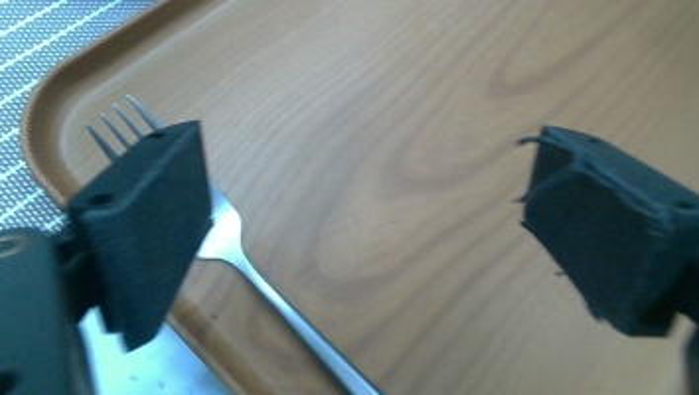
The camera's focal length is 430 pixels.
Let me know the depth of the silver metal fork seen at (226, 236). Seen from the camera, the silver metal fork seen at (226, 236) lies at a depth of 159 millimetres.
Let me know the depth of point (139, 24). Seen from the camera, point (139, 24) lies at a depth of 166 millimetres.
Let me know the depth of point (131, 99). Seen from the camera, point (131, 99) lies at a depth of 164 millimetres.
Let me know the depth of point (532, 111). Seen from the camera, point (532, 111) lies at a depth of 203 millimetres.
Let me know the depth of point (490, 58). Seen from the camera, point (490, 58) lies at a depth of 206 millimetres.
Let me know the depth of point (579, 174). Seen from the camera, point (579, 174) lies at a depth of 85 millimetres.
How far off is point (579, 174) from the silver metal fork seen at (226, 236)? The distance separating the silver metal fork seen at (226, 236) and point (579, 174) is roughly 119 millimetres.
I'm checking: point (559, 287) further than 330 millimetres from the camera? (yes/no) No
